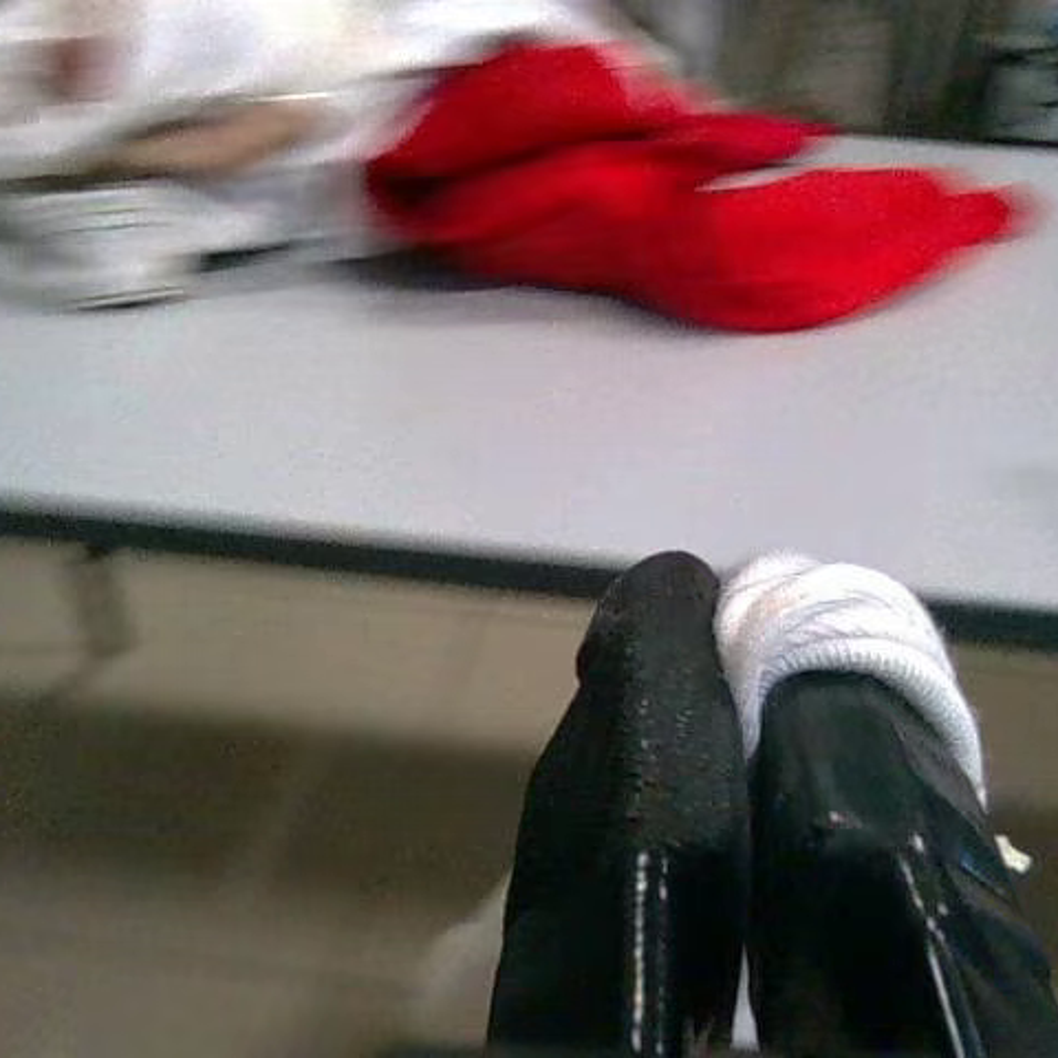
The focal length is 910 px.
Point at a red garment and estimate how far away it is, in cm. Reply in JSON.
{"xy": [556, 166], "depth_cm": 39.2}
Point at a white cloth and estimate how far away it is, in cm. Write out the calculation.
Pixel: (796, 616)
Edge pixels: (717, 645), (959, 691)
Apparent span = sqrt((959 - 717)^2 + (691 - 645)^2) = 246 px
Real span ≈ 2.0 cm
Distance = focal length * real span / apparent span = 910 * 2.0 / 246 = 7.4 cm
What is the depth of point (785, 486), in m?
0.306
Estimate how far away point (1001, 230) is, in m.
0.557
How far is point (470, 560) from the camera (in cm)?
27.4
